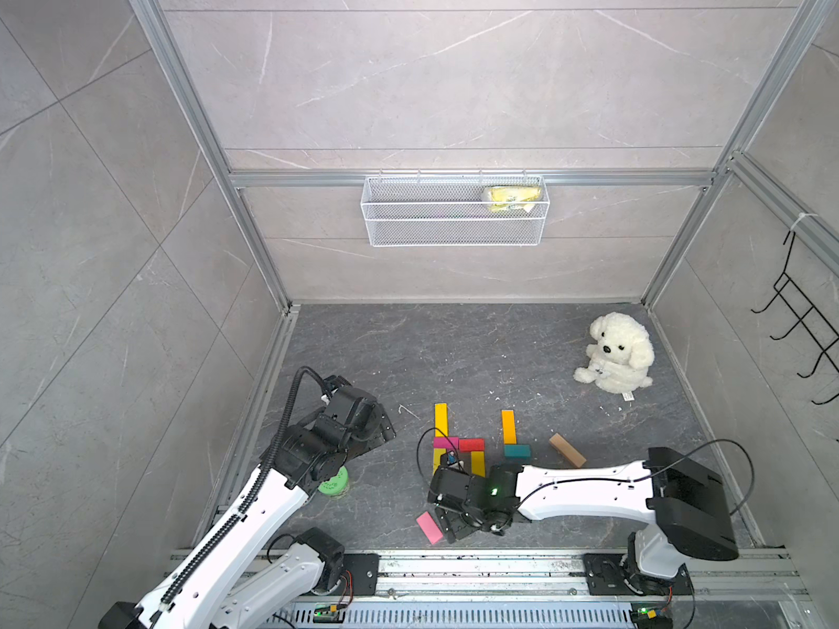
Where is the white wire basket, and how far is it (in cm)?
(481, 210), 91.3 cm
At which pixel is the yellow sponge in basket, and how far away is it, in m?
(498, 197), 0.872 m
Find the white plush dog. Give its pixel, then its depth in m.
(620, 358), 0.910 m
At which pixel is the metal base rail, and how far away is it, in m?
(408, 589), 0.743 m
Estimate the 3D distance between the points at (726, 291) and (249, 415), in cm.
127.7
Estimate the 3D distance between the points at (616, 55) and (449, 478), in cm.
85.8
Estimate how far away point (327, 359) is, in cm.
109.3
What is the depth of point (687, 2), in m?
0.697
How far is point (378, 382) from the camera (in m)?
1.047
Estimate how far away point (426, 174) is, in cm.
91.9
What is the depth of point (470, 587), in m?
0.742
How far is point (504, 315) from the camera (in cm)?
120.3
